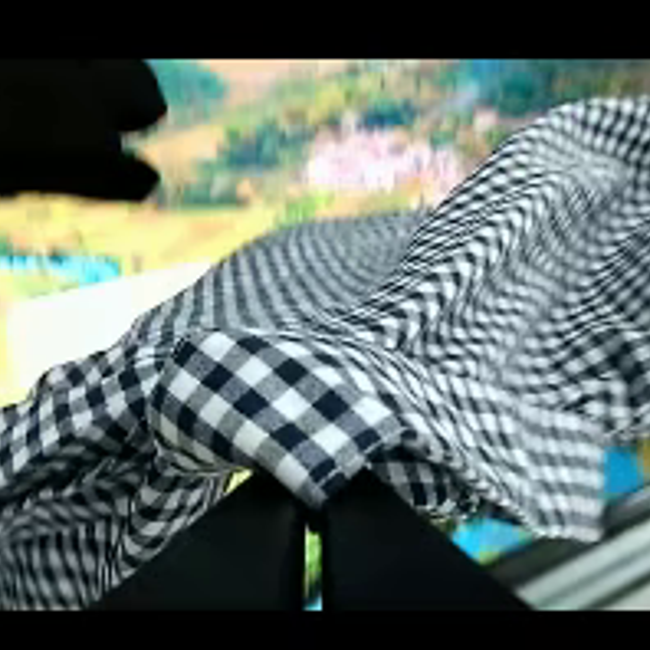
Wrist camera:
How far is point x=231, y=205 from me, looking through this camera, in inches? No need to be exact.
Somewhere near 26 inches.
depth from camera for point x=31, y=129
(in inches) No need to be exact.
I'd estimate 23 inches.
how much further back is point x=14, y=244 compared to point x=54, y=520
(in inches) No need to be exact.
It's 18 inches farther away.
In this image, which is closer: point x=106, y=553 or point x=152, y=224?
I'd say point x=106, y=553.
